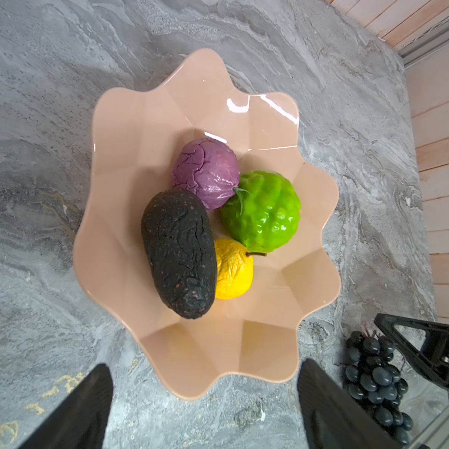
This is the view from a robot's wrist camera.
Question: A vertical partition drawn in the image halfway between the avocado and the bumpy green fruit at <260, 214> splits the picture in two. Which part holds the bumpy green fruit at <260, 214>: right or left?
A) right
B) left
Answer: A) right

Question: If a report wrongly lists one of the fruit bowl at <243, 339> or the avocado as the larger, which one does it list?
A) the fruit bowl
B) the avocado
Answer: B) the avocado

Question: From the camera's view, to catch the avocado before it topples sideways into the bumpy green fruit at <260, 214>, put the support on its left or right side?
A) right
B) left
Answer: A) right

